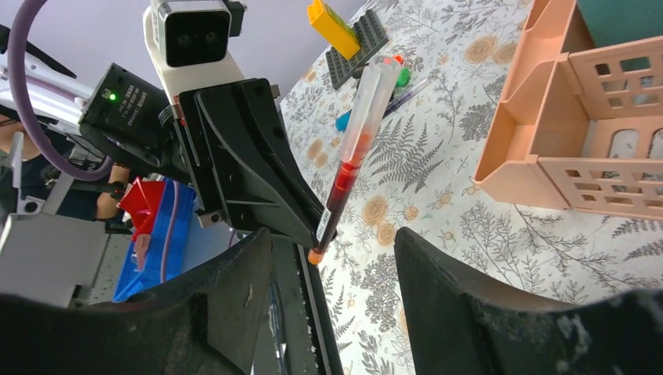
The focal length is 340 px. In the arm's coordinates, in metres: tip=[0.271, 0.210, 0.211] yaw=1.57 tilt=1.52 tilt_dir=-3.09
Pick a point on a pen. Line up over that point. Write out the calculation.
Pen: at (352, 164)
Spot straight below the gripper: (518, 319)
Gap right in the picture ≈ 0.021 m (as if seen from straight overhead; perspective puts the point's pixel left of the landing spot)
Gap up in the picture ≈ 0.022 m
Picture right, in the arm's axes = (cos(yaw), sin(yaw)) = (cos(1.57), sin(1.57)) = (0.001, 1.000)
Picture up, in the arm's axes = (-sin(yaw), cos(yaw)) = (-1.000, 0.001)
Move = gap right · picture right + gap up · picture up = 0.021 · (0.001, 1.000) + 0.022 · (-1.000, 0.001) = (-0.022, 0.021) m
Target = tip + move = (0.271, 0.210) + (-0.022, 0.021) = (0.249, 0.231) m
Distance to move = √((-0.022)² + 0.021²) = 0.030 m
Lined up already (within 0.02 m)? 0.030 ≥ 0.02, so no
